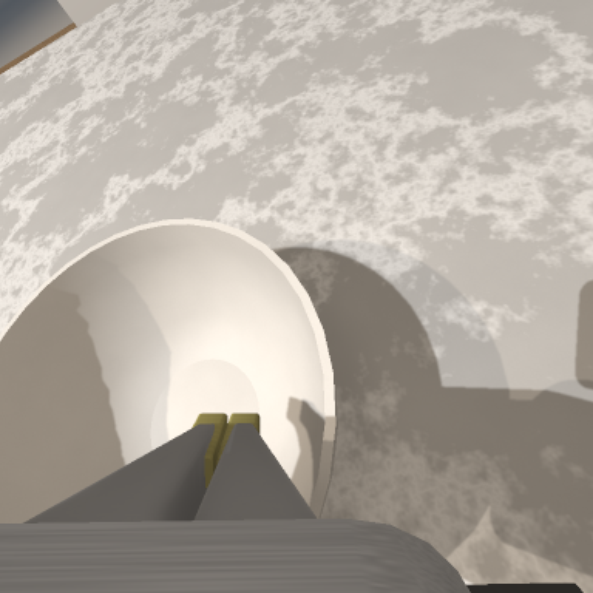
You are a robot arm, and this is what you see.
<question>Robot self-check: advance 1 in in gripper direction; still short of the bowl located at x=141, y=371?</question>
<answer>Yes.</answer>
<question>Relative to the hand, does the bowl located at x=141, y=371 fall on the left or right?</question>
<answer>Left.</answer>
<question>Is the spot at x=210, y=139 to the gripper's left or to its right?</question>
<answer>Left.</answer>
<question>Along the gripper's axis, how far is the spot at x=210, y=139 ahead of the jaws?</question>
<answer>Roughly 17.1 cm.</answer>
